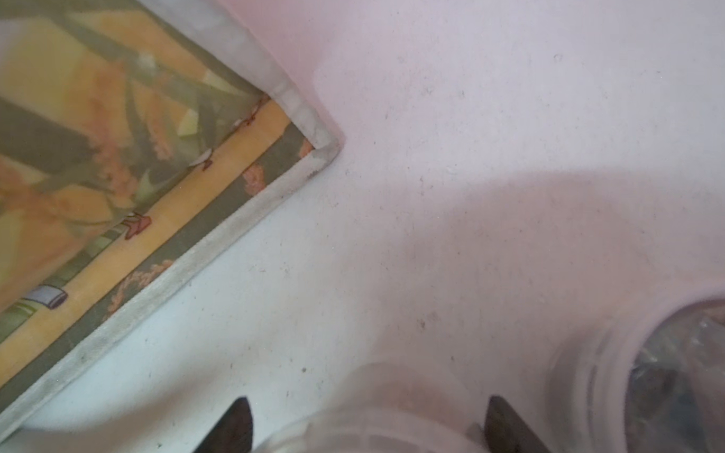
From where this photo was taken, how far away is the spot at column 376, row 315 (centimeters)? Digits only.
15.4
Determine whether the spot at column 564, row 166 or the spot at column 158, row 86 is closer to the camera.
spot at column 158, row 86
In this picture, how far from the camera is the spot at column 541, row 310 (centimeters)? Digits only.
14.2
